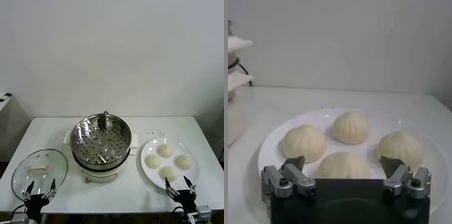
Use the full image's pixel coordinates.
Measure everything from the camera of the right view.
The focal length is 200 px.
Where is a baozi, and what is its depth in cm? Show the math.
Position in the image: (351, 127)
Endpoints: (332, 127), (370, 127)
Span in pixels = 370 - 332 = 38 px
Actual span: about 7.7 cm
Distance from the camera = focal length * actual span / span in pixels = 200 * 7.7 / 38 = 40.5 cm
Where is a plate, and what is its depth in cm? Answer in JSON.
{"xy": [272, 141], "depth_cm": 36.0}
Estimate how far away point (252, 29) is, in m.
0.612
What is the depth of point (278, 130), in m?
0.387
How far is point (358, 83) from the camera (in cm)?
66.9
